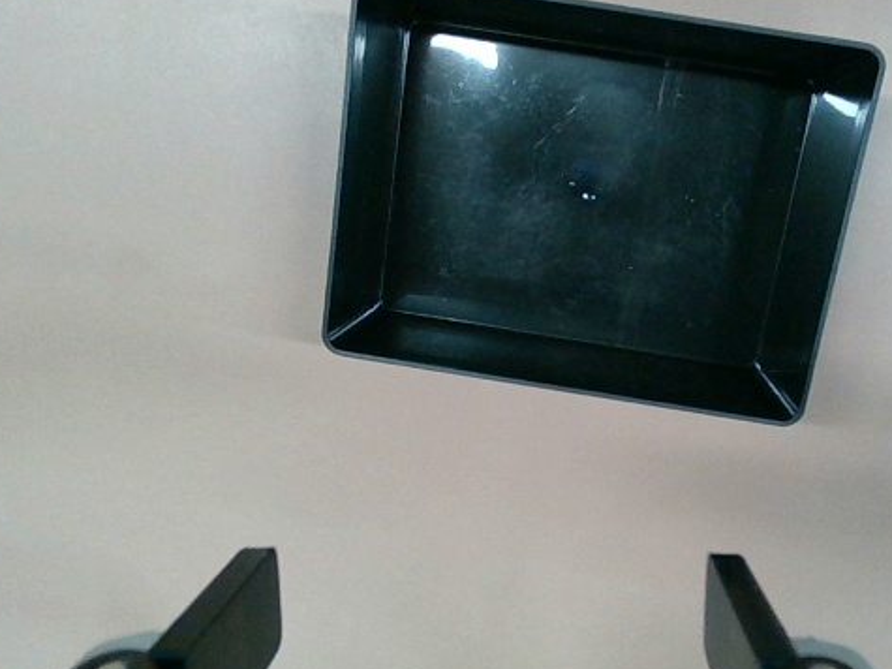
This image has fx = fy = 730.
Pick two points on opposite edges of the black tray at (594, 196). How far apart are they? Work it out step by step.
Actual span ≈ 31.9 cm
Edges: (343, 161), (840, 236)
Span in the image = √((840 - 343)² + (236 - 161)²) = 503 px
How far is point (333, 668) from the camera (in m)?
0.65
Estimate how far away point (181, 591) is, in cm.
64.0
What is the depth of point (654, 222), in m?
0.55
